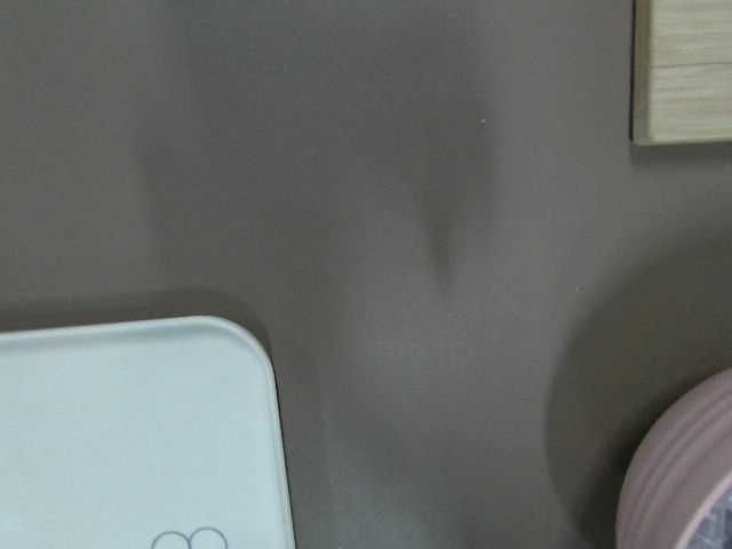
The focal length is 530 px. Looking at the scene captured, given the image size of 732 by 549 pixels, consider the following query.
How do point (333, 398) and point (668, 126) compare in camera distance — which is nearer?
point (668, 126)

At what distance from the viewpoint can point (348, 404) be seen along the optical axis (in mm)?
277

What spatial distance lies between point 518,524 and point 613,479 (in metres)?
0.057

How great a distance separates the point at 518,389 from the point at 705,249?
4.60 inches

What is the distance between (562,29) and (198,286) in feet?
0.690

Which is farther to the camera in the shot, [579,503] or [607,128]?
[579,503]

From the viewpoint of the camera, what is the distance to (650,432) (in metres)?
0.246

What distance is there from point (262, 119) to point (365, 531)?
224 millimetres

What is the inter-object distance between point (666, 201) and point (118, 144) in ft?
0.868

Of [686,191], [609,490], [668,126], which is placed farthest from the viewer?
[609,490]

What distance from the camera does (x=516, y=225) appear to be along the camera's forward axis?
260 millimetres

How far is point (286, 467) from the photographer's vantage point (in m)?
0.283

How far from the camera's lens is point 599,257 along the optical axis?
0.868 feet

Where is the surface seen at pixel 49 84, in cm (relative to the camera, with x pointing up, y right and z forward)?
(8.6, -14.5, 24.0)

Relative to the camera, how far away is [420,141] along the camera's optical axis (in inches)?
9.86

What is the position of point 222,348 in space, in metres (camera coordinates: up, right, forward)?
(-0.038, -0.072, 0.264)

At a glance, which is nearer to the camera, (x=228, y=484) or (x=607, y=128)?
(x=607, y=128)

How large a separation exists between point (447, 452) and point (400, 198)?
0.452 ft

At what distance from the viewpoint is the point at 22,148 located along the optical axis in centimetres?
24.5

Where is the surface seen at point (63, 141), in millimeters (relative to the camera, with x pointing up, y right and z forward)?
(61, -141, 245)

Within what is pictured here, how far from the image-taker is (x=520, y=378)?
27.6 centimetres

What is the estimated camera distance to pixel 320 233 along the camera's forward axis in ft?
0.846

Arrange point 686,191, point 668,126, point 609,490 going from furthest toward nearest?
point 609,490 → point 686,191 → point 668,126
